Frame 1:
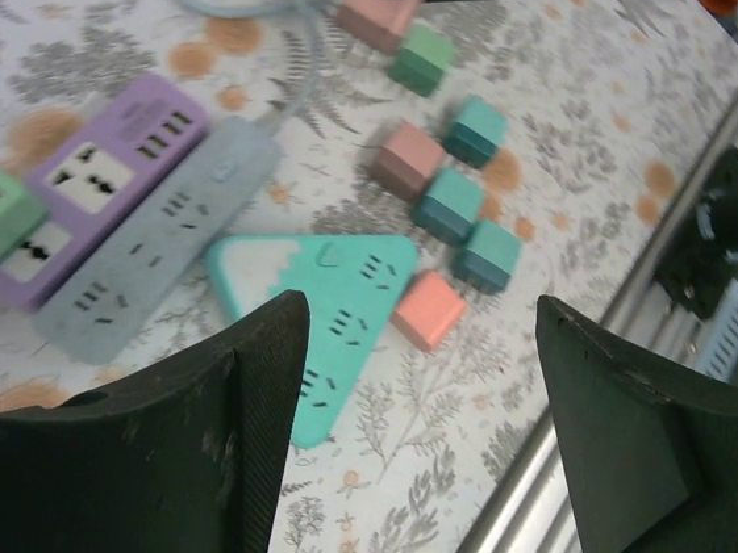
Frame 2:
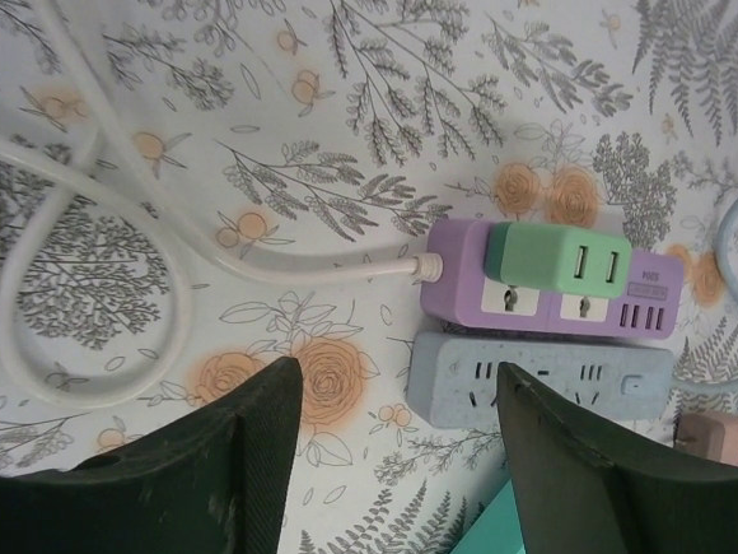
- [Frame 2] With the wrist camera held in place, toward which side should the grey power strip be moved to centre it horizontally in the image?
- Left
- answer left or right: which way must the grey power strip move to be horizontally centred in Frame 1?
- Right
